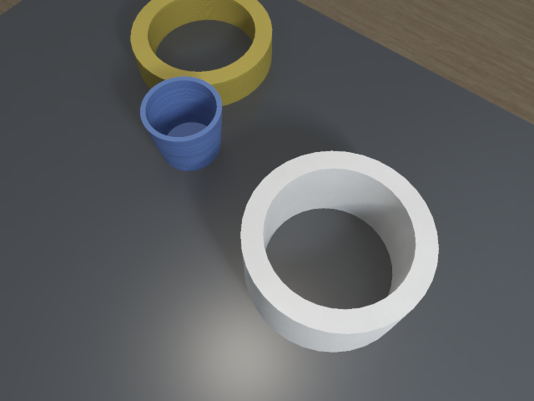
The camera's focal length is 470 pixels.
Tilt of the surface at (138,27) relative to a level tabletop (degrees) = 0 degrees
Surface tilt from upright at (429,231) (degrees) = 90 degrees
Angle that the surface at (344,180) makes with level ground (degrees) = 90 degrees
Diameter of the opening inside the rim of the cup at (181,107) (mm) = 42 millimetres
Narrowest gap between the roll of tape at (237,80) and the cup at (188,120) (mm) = 8 millimetres
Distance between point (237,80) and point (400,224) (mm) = 145 millimetres
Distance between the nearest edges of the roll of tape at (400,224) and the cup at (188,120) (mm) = 48 millimetres
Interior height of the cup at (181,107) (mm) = 37 millimetres
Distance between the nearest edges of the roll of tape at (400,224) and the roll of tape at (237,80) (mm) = 86 millimetres
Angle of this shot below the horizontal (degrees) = 63 degrees
